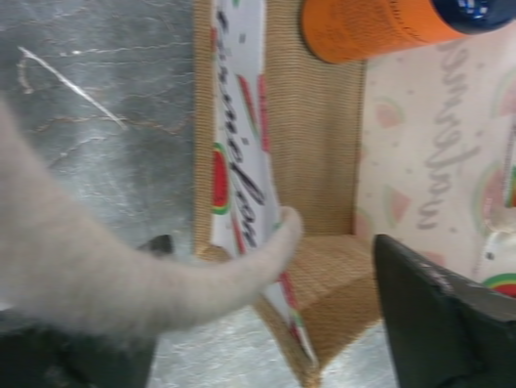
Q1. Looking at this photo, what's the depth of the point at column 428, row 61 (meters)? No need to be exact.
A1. 0.23

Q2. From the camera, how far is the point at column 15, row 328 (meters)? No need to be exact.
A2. 0.07

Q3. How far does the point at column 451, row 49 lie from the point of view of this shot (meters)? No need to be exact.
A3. 0.22

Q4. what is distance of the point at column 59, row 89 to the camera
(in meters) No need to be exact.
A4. 0.23

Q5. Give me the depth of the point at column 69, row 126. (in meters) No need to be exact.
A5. 0.23

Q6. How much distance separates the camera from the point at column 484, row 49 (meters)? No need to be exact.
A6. 0.20

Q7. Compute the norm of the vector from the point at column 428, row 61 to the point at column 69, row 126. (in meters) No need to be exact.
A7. 0.23

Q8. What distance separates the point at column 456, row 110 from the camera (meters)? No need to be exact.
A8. 0.22

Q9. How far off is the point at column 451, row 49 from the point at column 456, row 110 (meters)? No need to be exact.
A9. 0.04

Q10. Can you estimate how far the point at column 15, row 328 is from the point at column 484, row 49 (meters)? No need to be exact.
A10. 0.23

